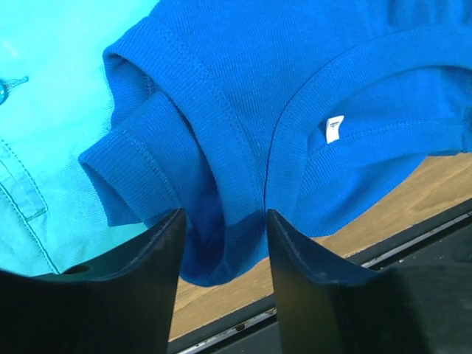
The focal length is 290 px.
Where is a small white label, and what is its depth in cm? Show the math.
Location: (333, 123)
Endpoints: (329, 143), (336, 117)
Apparent span = sqrt((336 - 329)^2 + (143 - 117)^2) = 27 px
Actual span: about 1.6 cm
Depth = focal length * actual span / apparent span = 290 * 1.6 / 27 = 17.2 cm
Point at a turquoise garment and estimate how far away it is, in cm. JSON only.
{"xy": [56, 108], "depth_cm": 15.7}
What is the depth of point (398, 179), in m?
0.20
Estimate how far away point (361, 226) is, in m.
0.26
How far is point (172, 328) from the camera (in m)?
0.23
